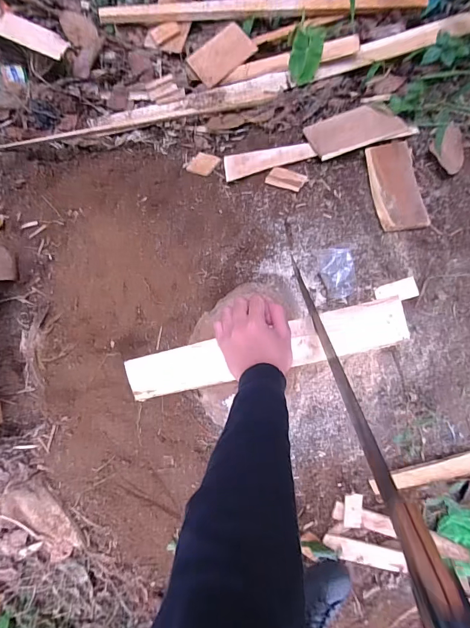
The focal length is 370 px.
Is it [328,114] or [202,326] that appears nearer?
[202,326]

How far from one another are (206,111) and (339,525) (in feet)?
3.282

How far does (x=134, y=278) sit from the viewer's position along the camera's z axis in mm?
743

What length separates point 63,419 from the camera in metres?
0.780

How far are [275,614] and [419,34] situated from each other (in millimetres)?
1128

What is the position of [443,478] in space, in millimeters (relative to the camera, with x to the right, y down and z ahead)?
(432, 340, 757)

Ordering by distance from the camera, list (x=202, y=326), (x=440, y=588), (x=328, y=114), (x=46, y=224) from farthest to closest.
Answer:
(x=328, y=114), (x=46, y=224), (x=202, y=326), (x=440, y=588)

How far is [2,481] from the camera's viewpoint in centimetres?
82.5

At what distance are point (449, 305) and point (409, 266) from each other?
9.7cm

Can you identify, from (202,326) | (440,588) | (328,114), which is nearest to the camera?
(440,588)

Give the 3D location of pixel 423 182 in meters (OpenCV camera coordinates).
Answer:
(0.362, -0.252, 0.701)

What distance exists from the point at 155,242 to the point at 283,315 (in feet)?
1.170

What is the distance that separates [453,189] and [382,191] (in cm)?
13.3

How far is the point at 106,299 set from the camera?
2.488 feet

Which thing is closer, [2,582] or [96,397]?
[96,397]

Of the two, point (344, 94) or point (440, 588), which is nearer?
point (440, 588)

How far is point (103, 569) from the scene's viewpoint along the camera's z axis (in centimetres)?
87.9

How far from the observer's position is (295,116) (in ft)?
2.704

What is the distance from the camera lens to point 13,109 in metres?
0.910

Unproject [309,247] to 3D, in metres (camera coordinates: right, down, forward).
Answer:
(0.141, -0.126, 0.697)

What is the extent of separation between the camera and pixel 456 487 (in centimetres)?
77.7

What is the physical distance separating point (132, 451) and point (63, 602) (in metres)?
0.434

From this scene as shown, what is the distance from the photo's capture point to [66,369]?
30.36 inches
